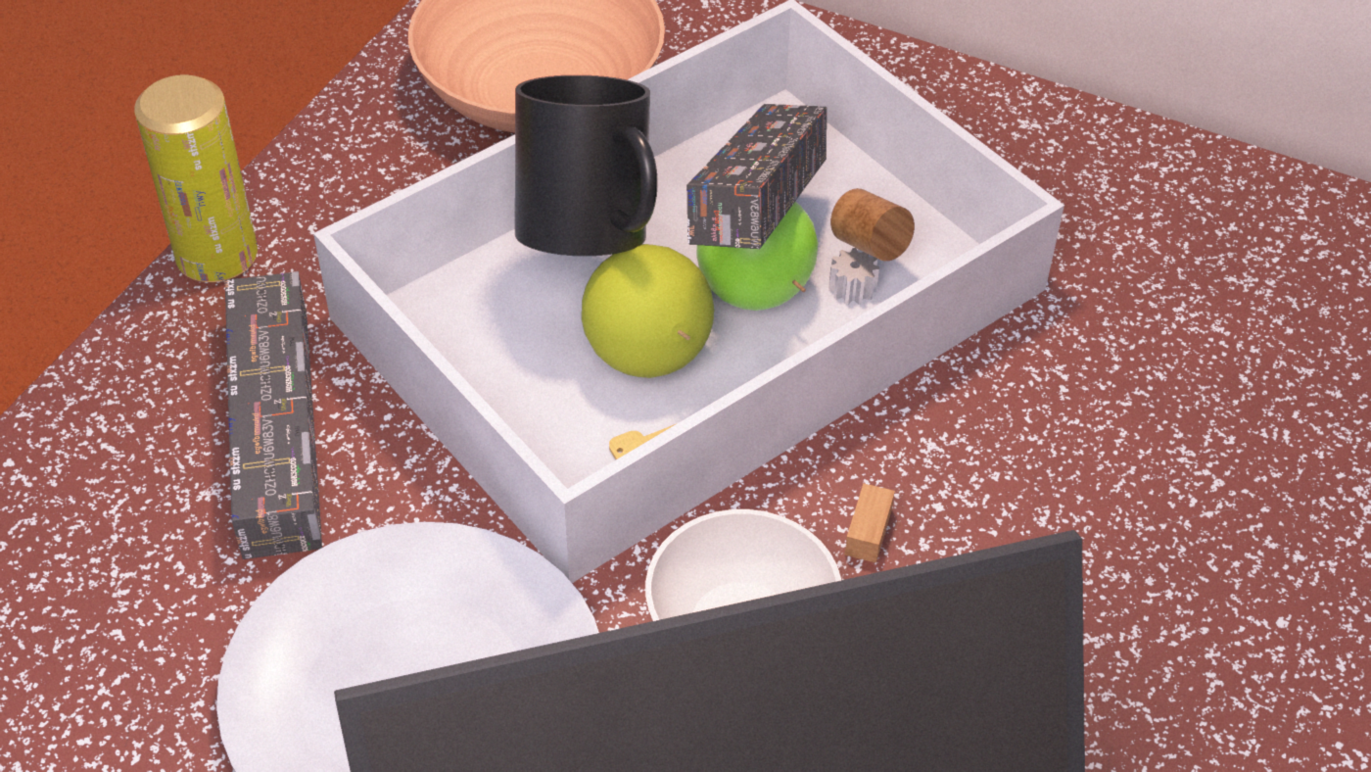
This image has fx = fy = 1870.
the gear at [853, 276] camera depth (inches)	46.6
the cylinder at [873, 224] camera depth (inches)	45.9
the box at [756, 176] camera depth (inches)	41.6
